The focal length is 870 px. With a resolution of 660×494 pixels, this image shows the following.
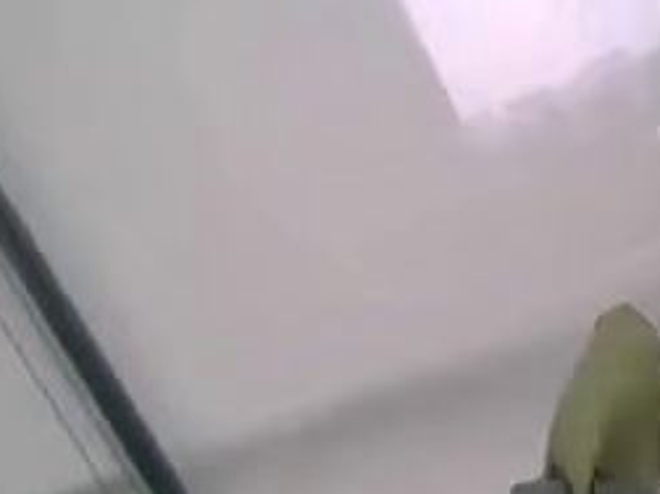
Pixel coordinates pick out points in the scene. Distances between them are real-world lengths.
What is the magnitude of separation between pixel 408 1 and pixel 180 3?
0.950ft

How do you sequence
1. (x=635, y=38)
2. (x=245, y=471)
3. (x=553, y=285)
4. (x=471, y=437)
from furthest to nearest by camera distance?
1. (x=245, y=471)
2. (x=471, y=437)
3. (x=553, y=285)
4. (x=635, y=38)

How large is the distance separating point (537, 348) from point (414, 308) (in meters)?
0.152

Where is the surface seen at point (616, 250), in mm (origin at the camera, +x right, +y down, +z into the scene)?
(271, 3, 794)

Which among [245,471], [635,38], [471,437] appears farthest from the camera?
[245,471]

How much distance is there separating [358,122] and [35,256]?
0.629 m

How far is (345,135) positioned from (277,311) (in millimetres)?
263

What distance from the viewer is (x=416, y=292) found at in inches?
37.68

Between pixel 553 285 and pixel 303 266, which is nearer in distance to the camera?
pixel 553 285

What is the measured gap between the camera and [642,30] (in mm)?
718

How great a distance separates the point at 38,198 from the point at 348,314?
506 millimetres

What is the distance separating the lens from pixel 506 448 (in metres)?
0.947

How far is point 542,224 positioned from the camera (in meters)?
0.836

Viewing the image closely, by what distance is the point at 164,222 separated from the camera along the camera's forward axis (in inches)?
45.80

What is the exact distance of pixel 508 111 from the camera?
2.692 feet

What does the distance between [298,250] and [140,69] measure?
27.7 centimetres

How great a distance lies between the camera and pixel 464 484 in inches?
39.40

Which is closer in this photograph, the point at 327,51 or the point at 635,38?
the point at 635,38

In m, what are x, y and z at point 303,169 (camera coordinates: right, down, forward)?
(-0.024, -0.085, 0.995)

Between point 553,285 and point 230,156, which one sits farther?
point 230,156

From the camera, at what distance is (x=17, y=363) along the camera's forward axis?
1.480 m

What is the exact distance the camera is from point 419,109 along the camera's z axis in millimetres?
879

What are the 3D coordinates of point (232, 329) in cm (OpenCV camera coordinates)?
(-11.7, 10.6, 115.9)
